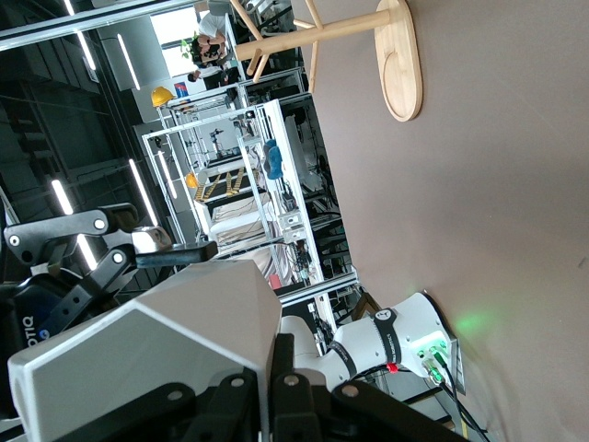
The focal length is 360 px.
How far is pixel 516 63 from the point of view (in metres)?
0.421

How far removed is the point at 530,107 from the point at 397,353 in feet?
1.996

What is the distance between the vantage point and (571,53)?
0.354m

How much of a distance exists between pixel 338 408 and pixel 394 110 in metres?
0.713

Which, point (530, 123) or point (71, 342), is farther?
point (530, 123)

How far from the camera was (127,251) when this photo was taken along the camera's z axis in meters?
0.229

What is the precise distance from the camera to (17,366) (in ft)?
0.426

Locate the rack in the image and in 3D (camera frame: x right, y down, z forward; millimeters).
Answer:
(350, 28), at (95, -347, 632)

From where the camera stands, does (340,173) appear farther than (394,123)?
Yes

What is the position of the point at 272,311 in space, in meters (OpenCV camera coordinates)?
(-0.012, 0.043, 0.172)

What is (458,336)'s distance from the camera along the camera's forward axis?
782mm

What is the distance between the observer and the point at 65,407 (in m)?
0.133

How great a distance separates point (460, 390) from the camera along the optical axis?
2.803 feet

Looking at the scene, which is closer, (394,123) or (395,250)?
(394,123)

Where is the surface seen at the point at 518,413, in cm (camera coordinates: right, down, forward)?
(40.2, 34.7, 64.0)

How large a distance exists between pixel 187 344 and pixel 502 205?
0.502 meters

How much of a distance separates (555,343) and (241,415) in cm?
56.3

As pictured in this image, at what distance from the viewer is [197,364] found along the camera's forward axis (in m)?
0.175
